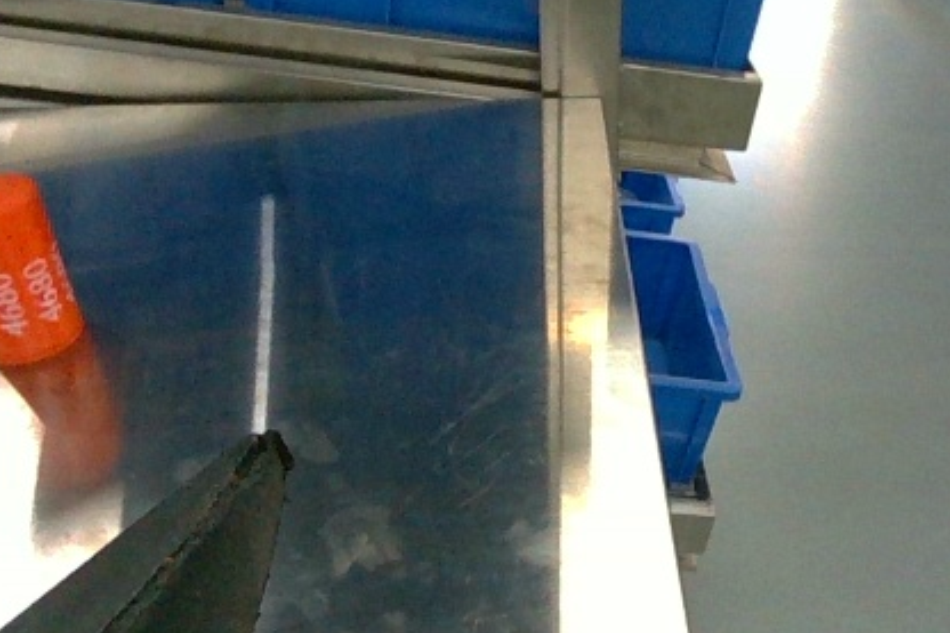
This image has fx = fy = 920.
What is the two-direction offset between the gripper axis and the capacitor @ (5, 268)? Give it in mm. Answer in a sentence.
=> It's 278 millimeters left and 152 millimeters down.
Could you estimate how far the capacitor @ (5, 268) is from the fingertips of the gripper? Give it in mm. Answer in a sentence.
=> It measures 427 millimeters.
